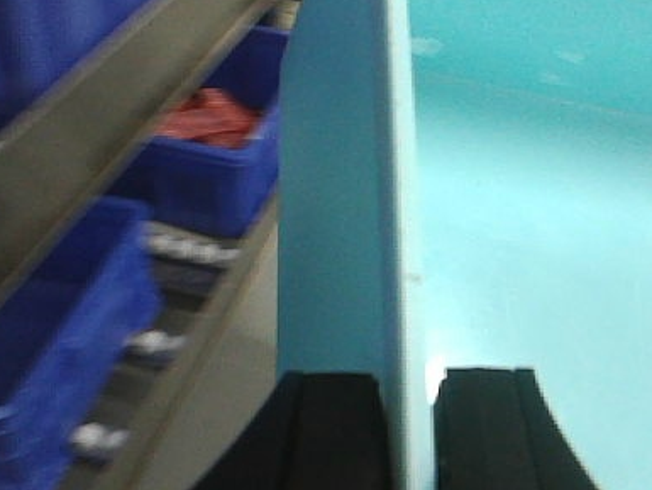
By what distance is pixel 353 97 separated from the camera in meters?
0.157

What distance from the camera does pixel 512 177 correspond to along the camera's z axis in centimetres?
25.5

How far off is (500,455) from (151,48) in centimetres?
56.5

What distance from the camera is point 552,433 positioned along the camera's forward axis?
0.313 ft

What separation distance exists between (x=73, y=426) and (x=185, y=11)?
51.2 centimetres

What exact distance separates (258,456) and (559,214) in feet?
0.601

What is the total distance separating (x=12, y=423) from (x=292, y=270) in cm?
70.9

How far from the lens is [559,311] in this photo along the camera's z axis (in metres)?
0.235

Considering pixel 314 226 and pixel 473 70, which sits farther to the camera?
pixel 473 70

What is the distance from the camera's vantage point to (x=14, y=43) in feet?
1.650

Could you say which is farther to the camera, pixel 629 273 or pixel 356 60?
pixel 629 273

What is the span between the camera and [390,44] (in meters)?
0.133

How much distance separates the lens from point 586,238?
0.252m

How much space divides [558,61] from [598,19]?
0.060ft

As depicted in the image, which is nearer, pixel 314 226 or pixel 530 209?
pixel 314 226

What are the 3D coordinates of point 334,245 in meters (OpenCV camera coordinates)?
(0.002, 0.000, 0.166)

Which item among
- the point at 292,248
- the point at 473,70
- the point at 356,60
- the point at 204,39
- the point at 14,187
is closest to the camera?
the point at 356,60

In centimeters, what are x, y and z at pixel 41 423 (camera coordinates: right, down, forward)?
(-28.5, 17.8, 89.2)

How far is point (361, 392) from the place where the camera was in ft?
0.350

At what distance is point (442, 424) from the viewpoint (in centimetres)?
9.9

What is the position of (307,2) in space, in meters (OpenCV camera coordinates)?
(-0.005, -0.068, 0.231)

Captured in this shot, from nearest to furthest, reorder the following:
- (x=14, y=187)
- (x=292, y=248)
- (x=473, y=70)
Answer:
(x=292, y=248), (x=473, y=70), (x=14, y=187)

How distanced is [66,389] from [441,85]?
2.476ft
